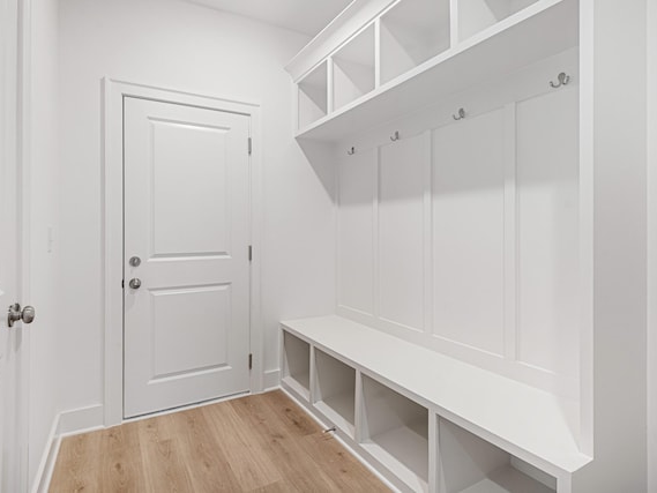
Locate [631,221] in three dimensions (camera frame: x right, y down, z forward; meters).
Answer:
(1.02, -0.09, 1.29)

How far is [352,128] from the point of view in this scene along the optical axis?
2609 mm

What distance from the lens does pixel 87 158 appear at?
2.18 m

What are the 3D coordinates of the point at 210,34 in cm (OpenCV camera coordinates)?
(-79, -143, 253)

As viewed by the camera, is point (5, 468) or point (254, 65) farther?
point (254, 65)

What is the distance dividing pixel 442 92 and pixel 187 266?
1.83 metres

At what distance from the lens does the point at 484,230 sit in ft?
6.10

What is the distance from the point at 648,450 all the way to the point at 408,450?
95cm

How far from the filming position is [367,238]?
2.68 meters

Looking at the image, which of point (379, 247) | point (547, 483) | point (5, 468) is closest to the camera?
point (5, 468)

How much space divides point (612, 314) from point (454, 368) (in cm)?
81

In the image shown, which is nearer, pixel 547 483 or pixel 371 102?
pixel 547 483

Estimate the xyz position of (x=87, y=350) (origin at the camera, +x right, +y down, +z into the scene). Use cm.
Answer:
(-141, 61, 220)

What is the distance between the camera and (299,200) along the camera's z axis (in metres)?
2.87

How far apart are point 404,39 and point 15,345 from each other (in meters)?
2.17

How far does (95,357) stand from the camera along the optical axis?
2218 millimetres

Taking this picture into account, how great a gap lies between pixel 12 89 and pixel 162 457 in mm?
1747

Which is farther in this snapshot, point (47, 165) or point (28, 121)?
point (47, 165)

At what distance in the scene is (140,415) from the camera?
91.6 inches

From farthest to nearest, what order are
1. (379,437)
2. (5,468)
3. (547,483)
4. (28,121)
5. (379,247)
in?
(379,247), (379,437), (547,483), (28,121), (5,468)

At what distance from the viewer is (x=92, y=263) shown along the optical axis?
7.22 feet

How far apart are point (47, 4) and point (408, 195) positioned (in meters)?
2.08

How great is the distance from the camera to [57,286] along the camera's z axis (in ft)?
6.79
